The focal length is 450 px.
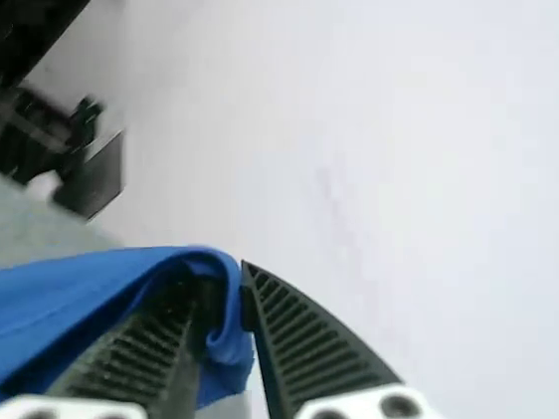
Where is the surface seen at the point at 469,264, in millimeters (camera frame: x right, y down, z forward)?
(192, 55, 468)

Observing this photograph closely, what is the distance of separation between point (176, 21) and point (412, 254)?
2.538 ft

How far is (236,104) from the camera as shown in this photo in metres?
0.777

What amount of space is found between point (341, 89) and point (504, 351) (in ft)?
1.275

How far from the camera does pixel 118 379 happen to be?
84mm

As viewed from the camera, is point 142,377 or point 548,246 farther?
point 548,246

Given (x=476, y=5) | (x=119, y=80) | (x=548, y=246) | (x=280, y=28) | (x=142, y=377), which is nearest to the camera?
(x=142, y=377)

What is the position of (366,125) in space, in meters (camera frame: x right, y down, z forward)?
(0.114, -0.110, 0.596)

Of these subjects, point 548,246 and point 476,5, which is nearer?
point 548,246

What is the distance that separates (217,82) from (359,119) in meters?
0.338

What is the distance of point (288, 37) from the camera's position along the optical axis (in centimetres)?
74.7

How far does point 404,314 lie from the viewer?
19.49 inches

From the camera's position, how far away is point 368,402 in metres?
0.076

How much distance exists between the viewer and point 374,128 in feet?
1.931

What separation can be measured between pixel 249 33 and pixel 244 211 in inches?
13.79

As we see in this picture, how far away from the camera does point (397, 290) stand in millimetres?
506

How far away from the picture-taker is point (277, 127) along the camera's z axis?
69.9 centimetres

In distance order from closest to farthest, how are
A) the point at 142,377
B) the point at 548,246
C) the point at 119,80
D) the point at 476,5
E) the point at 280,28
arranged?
the point at 142,377 < the point at 548,246 < the point at 476,5 < the point at 280,28 < the point at 119,80

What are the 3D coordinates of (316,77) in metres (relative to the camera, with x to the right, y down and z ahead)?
(0.056, -0.200, 0.681)

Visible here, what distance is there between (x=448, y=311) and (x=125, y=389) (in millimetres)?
439

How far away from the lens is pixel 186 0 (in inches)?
39.12

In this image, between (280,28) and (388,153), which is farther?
(280,28)

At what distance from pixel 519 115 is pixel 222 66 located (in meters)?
0.532
